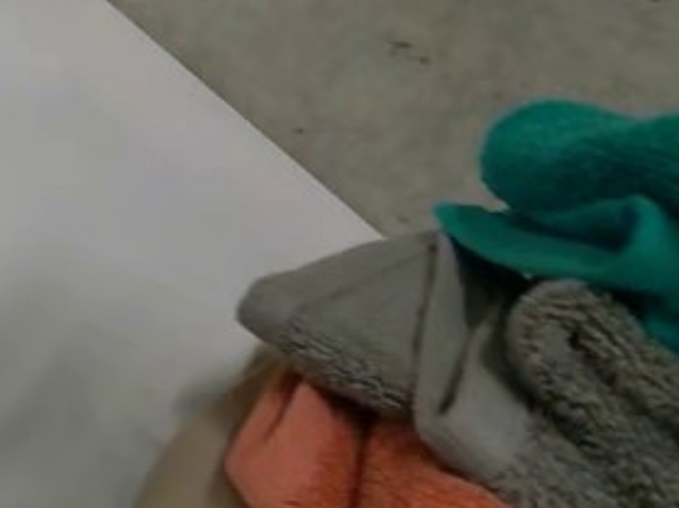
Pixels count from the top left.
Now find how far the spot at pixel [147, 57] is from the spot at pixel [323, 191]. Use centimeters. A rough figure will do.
15

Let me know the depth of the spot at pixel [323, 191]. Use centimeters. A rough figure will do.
67

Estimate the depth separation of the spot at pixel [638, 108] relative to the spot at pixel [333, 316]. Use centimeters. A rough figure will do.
37

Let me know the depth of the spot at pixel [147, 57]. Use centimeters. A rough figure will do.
62

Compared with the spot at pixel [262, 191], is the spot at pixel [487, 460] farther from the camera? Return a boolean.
False

